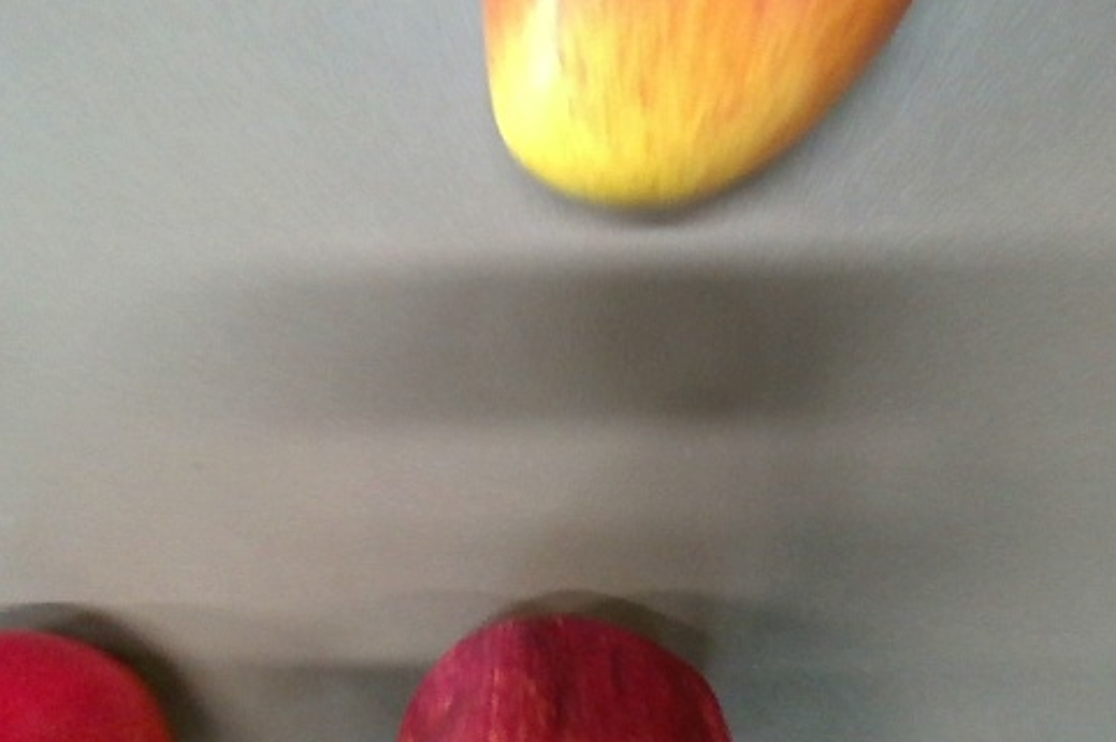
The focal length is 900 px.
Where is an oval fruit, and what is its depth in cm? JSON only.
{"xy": [671, 45], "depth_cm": 10.5}
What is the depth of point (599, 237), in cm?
16.1
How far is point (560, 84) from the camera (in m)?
0.113
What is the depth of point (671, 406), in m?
0.171
